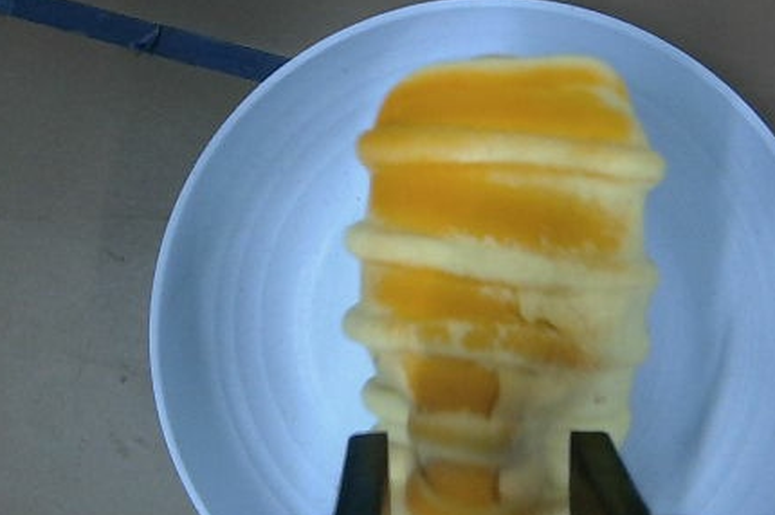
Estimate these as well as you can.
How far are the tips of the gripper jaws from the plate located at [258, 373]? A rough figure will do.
12 centimeters
